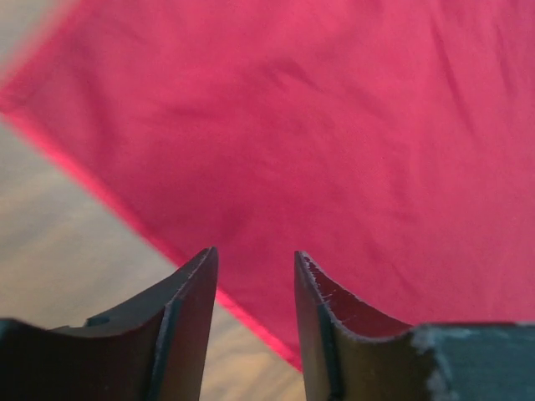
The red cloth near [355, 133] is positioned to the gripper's right.
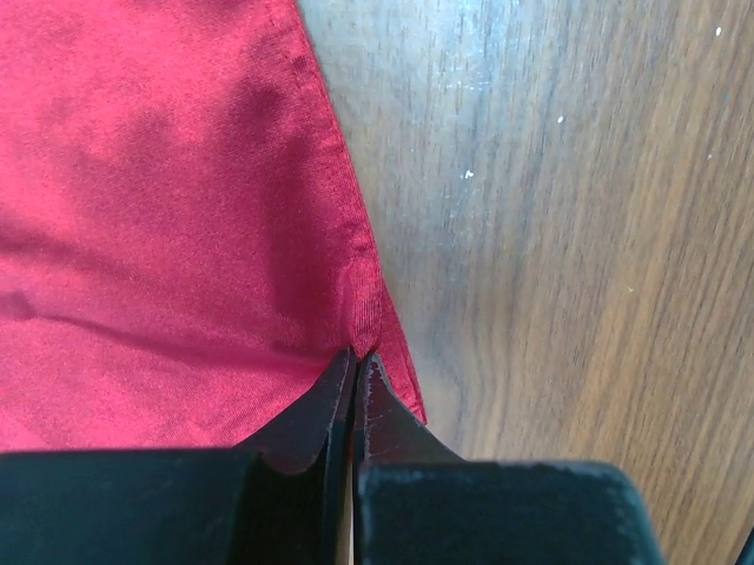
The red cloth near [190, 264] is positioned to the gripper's left.
